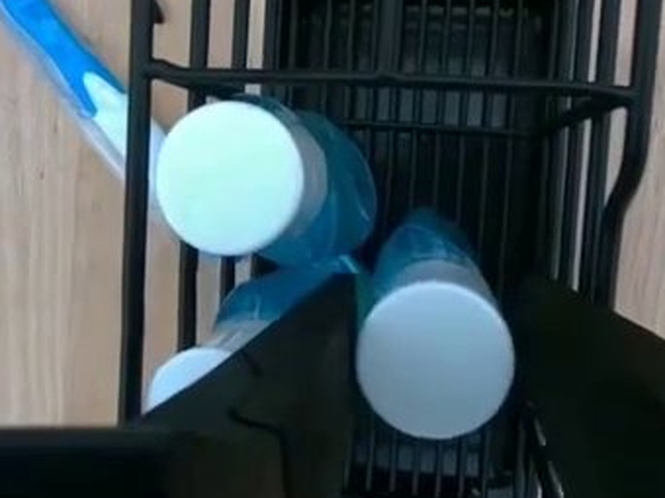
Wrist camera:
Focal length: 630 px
<question>closer one? the toothbrush @ (92, 90) / the white cap @ (437, 364)
Reply in plain English.</question>
<answer>The white cap is nearer the lens.</answer>
<question>Does the white cap @ (437, 364) stretch wider than 2 inches?</question>
<answer>no</answer>
<question>Any idea how far the white cap @ (437, 364) is from the toothbrush @ (92, 90)? Reply in plain English.</question>
<answer>approx 5.7 inches</answer>
